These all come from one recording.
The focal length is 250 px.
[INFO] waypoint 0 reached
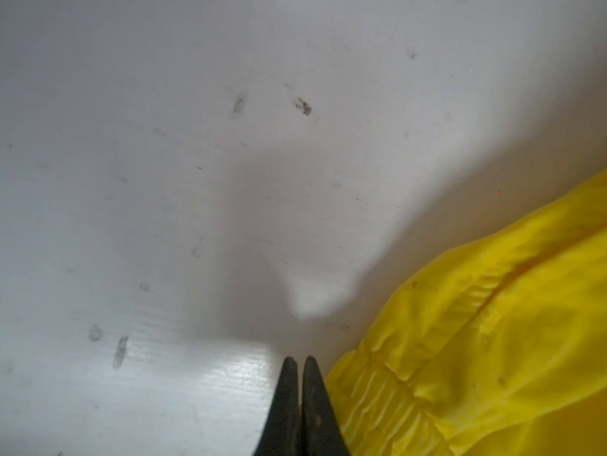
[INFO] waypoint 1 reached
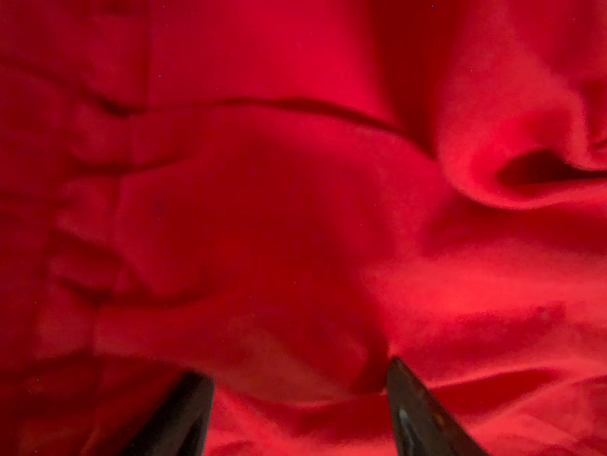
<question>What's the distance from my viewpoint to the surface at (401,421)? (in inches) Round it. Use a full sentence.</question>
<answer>The distance between the lens and the surface at (401,421) is 3 in.</answer>
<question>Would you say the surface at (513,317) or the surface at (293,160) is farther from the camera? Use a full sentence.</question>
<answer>Of the surface at (513,317) and the surface at (293,160), the one sitting further away is the surface at (513,317).</answer>
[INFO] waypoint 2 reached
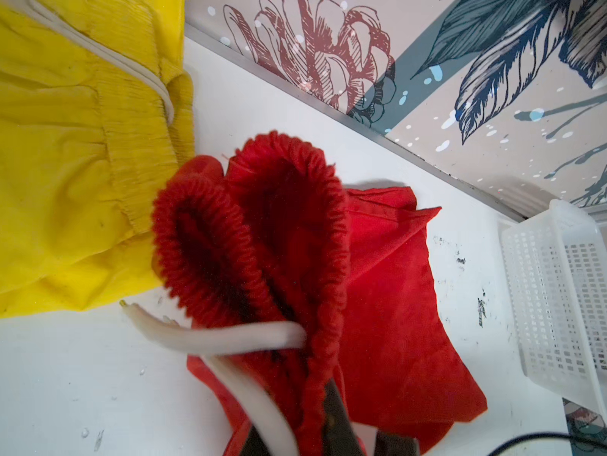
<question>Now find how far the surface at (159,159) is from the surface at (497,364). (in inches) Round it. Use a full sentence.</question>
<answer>The surface at (159,159) lies at a distance from the surface at (497,364) of about 24 in.</answer>
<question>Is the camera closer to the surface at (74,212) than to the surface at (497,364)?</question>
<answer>Yep</answer>
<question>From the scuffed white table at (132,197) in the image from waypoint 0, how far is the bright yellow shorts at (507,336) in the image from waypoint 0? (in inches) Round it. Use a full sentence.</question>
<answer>The distance separating the scuffed white table at (132,197) in the image from waypoint 0 and the bright yellow shorts at (507,336) in the image from waypoint 0 is roughly 6 in.</answer>
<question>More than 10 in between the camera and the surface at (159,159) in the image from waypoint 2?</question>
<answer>Nope</answer>
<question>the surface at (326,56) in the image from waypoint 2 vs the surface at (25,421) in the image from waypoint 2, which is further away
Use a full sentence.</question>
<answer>Of the surface at (326,56) in the image from waypoint 2 and the surface at (25,421) in the image from waypoint 2, the more distant from the viewpoint is the surface at (326,56) in the image from waypoint 2.</answer>
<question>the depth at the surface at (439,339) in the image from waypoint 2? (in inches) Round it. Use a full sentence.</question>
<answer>The camera sees the surface at (439,339) in the image from waypoint 2 at a depth of 15 in.</answer>
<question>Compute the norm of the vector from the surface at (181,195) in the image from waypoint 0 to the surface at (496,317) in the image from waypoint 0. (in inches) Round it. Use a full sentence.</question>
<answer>A string stretched from the surface at (181,195) in the image from waypoint 0 to the surface at (496,317) in the image from waypoint 0 would measure 5 in.</answer>
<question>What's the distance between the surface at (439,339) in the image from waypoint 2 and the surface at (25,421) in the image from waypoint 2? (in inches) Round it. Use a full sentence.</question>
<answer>A string stretched from the surface at (439,339) in the image from waypoint 2 to the surface at (25,421) in the image from waypoint 2 would measure 18 in.</answer>
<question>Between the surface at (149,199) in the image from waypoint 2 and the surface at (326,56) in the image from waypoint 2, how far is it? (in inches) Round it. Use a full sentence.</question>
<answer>The straight-line distance between the surface at (326,56) in the image from waypoint 2 and the surface at (149,199) in the image from waypoint 2 is 11 in.</answer>
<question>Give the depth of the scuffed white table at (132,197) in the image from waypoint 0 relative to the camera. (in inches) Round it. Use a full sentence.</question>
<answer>From the lens, the scuffed white table at (132,197) in the image from waypoint 0 is about 3 in away.</answer>
